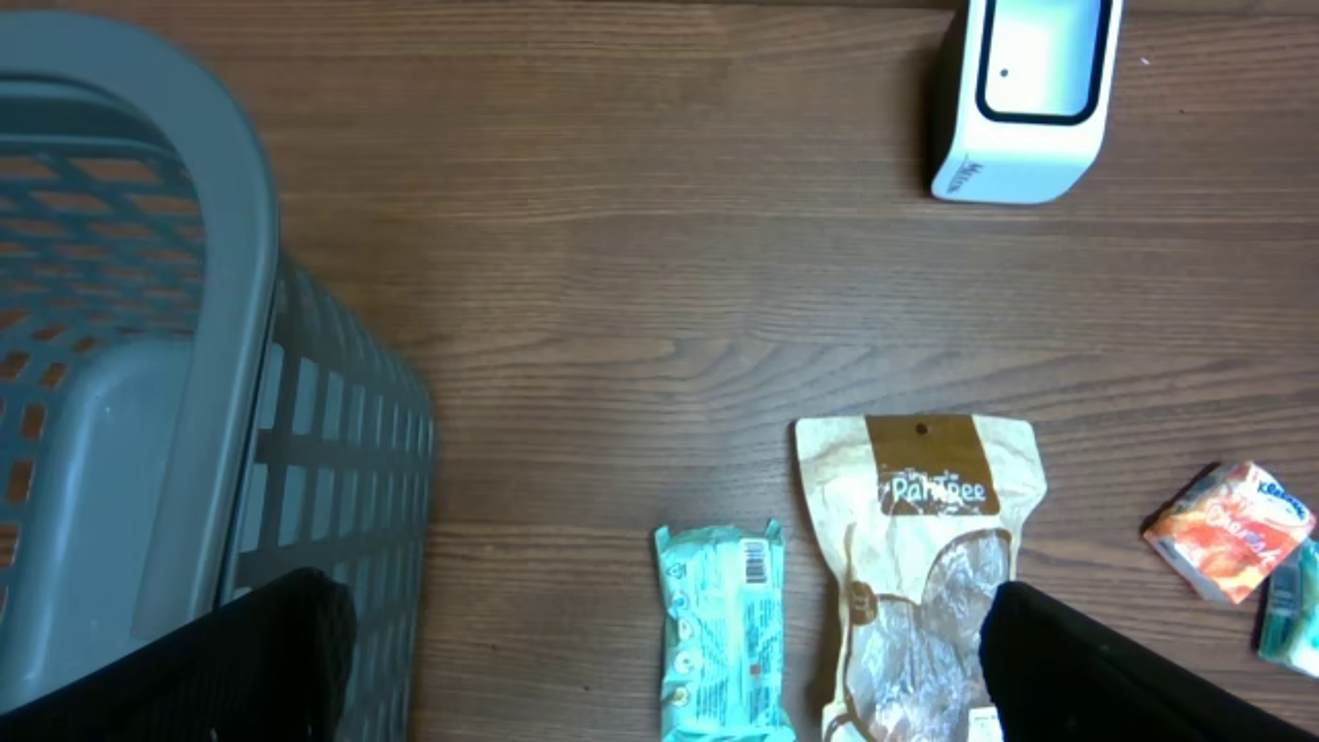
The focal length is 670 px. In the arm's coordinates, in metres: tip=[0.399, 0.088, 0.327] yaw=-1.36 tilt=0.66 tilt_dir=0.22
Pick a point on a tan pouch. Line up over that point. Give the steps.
Tan pouch: at (922, 485)
Where the gripper would land: (661, 534)
Offset right in the picture ≈ 0.152 m
Offset up in the picture ≈ 0.030 m
Picture right, in the arm's axes = (cos(yaw), sin(yaw)) = (cos(-1.36), sin(-1.36)) = (0.209, -0.978)
Picture up, in the arm's axes = (-sin(yaw), cos(yaw)) = (0.978, 0.209)
Move = offset right * picture right + offset up * picture up = 0.152 * (0.209, -0.978) + 0.030 * (0.978, 0.209) = (0.061, -0.142) m
New position = tip + move = (0.399, 0.088) + (0.061, -0.142) = (0.460, -0.054) m
Distance to move = sqrt(0.061^2 + (-0.142)^2) = 0.155 m
Already lined up (within 0.02 m)? 0.155 >= 0.02, so no
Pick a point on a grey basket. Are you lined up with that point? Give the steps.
Grey basket: at (217, 425)
Where the gripper would land: (661, 534)
Offset right in the picture ≈ -0.087 m
Offset up in the picture ≈ 0.029 m
Picture right, in the arm's axes = (cos(yaw), sin(yaw)) = (cos(-1.36), sin(-1.36)) = (0.209, -0.978)
Picture up, in the arm's axes = (-sin(yaw), cos(yaw)) = (0.978, 0.209)
Move = offset right * picture right + offset up * picture up = -0.087 * (0.209, -0.978) + 0.029 * (0.978, 0.209) = (0.010, 0.091) m
New position = tip + move = (0.399, 0.088) + (0.010, 0.091) = (0.409, 0.179) m
Distance to move = sqrt(0.010^2 + 0.091^2) = 0.092 m
Lined up (within 0.02 m)? 0.092 >= 0.02, so no
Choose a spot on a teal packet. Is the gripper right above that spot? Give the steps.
Teal packet: at (722, 563)
Where the gripper would land: (661, 534)
Offset right in the picture ≈ 0.036 m
Offset up in the picture ≈ -0.017 m
Picture right, in the arm's axes = (cos(yaw), sin(yaw)) = (cos(-1.36), sin(-1.36)) = (0.209, -0.978)
Picture up, in the arm's axes = (-sin(yaw), cos(yaw)) = (0.978, 0.209)
Move = offset right * picture right + offset up * picture up = 0.036 * (0.209, -0.978) + (-0.017) * (0.978, 0.209) = (-0.009, -0.039) m
New position = tip + move = (0.399, 0.088) + (-0.009, -0.039) = (0.390, 0.049) m
Distance to move = sqrt((-0.009)^2 + (-0.039)^2) = 0.040 m
Lined up (within 0.02 m)? 0.040 >= 0.02, so no
